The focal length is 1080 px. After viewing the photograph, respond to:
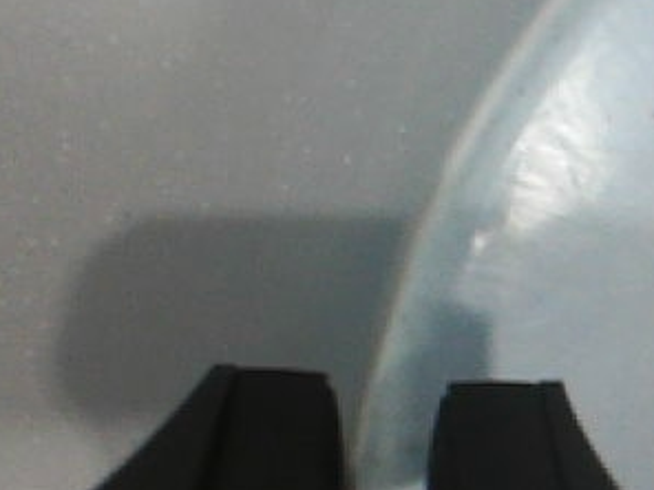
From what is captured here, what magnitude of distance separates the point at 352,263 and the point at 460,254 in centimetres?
1.4

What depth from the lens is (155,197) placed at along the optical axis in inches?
4.96

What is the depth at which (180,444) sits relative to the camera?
98 mm

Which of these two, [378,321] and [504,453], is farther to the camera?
[378,321]

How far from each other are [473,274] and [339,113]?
2.5 centimetres

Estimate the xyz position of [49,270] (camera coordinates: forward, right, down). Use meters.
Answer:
(0.126, -0.031, 0.003)

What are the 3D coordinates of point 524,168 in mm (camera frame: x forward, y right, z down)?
(125, 23, -9)

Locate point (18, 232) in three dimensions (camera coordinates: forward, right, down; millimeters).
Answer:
(124, -34, -1)

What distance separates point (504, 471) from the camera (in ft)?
0.32

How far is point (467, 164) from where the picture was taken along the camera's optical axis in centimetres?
12.5

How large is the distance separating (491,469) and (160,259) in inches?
1.97

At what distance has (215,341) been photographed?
0.13 m

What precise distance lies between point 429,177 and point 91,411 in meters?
0.05

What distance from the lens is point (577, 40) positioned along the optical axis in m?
0.12

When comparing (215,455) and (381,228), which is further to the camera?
(381,228)

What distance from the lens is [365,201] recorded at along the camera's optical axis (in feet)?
0.43

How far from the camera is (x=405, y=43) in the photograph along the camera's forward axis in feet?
0.41

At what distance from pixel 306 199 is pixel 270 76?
0.051ft

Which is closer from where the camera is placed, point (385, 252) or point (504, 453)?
point (504, 453)

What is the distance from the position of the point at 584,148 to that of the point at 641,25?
1.6cm

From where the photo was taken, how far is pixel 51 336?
129mm
